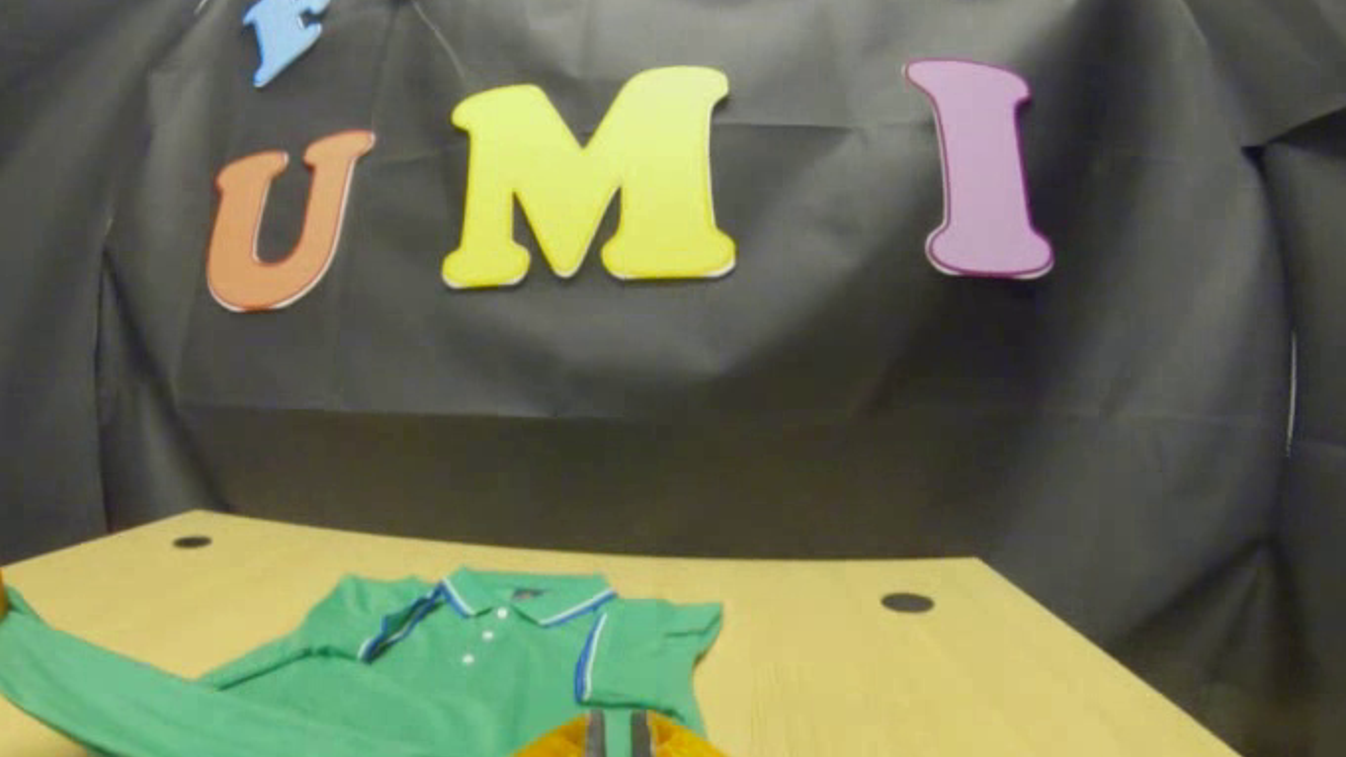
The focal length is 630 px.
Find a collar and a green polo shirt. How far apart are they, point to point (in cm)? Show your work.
Collar: pixel (550, 599), depth ≈ 57.5 cm
Green polo shirt: pixel (356, 708), depth ≈ 37.8 cm
Gap across the image ≈ 12.5 cm
Depth gap = 57.5 − 37.8 = 19.7 cm
Total distance = √(gap across the image² + depth gap²) = √(12.5² + 19.7²) = 23.3 cm
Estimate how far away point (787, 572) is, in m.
0.679
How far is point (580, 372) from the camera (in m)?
0.682
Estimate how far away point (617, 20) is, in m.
0.674
